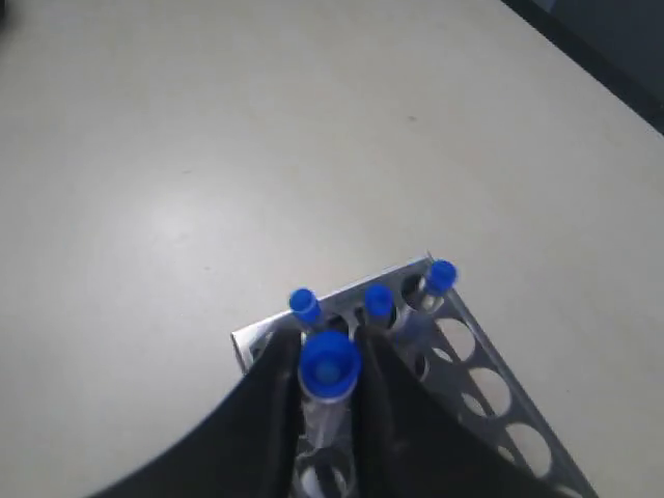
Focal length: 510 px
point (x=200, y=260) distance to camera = 36.6 cm
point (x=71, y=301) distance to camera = 34.3 cm
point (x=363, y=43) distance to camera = 53.9 cm
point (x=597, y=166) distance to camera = 42.9 cm
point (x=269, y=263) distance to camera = 36.5 cm
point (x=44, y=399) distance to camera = 30.2 cm
